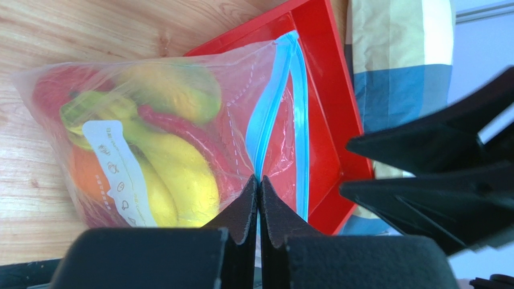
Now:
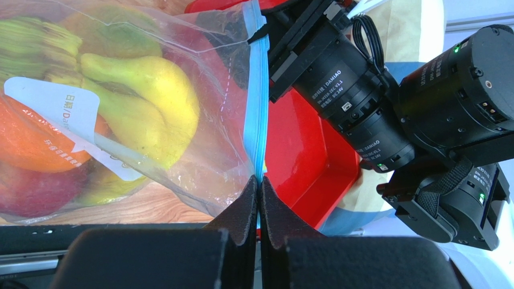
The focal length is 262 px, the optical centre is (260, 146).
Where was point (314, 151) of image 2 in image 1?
[326, 161]
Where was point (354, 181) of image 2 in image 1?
hidden
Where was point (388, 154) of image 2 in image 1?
moved
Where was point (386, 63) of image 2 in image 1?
[390, 70]
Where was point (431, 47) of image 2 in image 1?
[438, 45]
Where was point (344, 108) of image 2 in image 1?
moved
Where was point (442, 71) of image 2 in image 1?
moved
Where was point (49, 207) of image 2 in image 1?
hidden
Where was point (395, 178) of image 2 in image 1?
moved
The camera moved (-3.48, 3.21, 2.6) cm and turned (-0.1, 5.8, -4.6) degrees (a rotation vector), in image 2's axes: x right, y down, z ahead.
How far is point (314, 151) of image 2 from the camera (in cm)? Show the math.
Match in image 1: (326, 161)
Lens distortion: small
Without the rotation = (326, 161) rotated by (0.1, -5.8, 4.6) degrees = (297, 164)
Parallax in x = 297 - 314 = -17 px
Pixels from centre = 297 - 260 = 37 px
Depth = (focal length * move right - pixels from centre * move ahead) / parallax = (262 * (-3.48) - 37 * 2.6) / (-17) = (-911.76 - 96.2) / (-17) = -1007.96 / (-17) = 59.3 cm
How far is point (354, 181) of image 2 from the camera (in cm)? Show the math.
Match in image 1: hidden, so can't triangulate
Estimated depth ~ 59.8 cm
